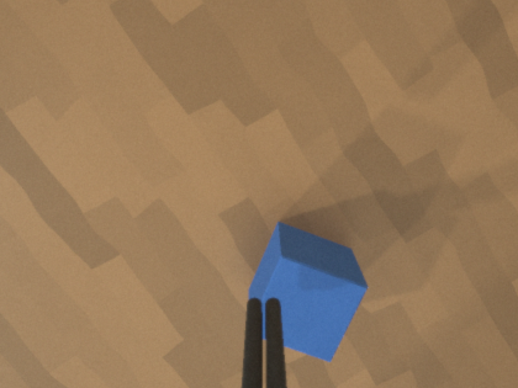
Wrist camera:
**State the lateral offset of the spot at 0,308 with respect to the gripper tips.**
4.1 inches to the left

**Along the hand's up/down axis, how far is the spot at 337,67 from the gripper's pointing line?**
2.8 inches up

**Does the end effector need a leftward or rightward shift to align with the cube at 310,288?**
Right

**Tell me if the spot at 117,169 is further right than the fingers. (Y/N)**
N

